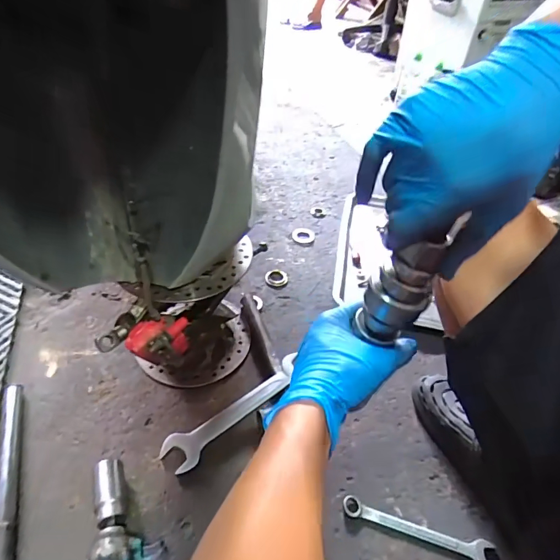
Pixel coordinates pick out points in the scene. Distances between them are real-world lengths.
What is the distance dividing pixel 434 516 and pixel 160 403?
449 mm

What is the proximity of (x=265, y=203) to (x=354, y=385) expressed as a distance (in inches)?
34.06

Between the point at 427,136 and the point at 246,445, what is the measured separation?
0.539m

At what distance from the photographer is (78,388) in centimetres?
66.8

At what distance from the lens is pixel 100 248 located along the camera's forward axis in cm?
52.9

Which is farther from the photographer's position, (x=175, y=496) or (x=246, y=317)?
(x=246, y=317)

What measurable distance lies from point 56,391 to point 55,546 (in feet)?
0.773

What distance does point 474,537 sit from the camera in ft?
1.790

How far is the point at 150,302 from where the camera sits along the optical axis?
21.99 inches

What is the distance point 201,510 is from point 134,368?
267 millimetres

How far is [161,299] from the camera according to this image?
55.0 centimetres

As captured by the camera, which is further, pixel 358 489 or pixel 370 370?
pixel 358 489

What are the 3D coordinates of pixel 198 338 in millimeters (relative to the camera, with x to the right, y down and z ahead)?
(-149, 107, 734)

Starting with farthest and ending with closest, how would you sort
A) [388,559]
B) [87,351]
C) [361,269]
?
[361,269] → [87,351] → [388,559]

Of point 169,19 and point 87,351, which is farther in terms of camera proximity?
point 87,351

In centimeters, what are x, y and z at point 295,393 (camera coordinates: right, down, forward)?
(1.2, 8.6, 30.4)

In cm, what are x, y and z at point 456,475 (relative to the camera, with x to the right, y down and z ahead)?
(26.8, 29.7, 61.0)

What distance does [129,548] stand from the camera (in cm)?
47.2

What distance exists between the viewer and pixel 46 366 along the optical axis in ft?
2.280

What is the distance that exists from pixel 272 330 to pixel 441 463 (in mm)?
361

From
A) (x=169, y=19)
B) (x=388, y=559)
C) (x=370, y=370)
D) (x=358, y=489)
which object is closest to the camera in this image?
(x=370, y=370)

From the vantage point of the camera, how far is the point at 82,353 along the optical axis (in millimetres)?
721

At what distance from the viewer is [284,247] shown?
991 mm
